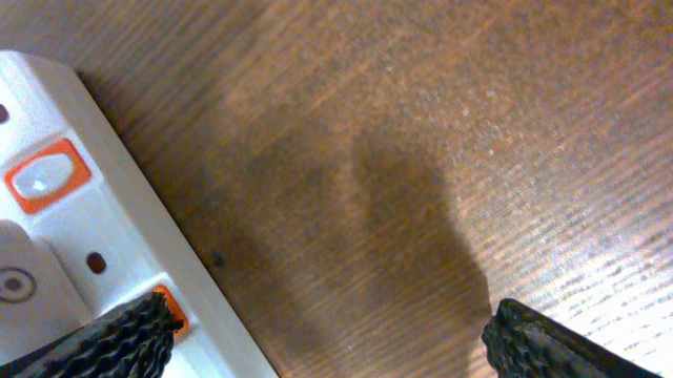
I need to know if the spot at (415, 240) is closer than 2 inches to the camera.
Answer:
no
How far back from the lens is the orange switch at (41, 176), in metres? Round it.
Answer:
Approximately 0.10 metres.
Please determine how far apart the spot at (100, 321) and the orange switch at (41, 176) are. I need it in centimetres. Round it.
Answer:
Approximately 6 centimetres.
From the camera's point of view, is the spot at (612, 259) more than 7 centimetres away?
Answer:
yes
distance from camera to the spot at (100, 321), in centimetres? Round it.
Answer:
7 centimetres.
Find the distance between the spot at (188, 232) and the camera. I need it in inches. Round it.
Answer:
The camera is 5 inches from the spot at (188, 232).
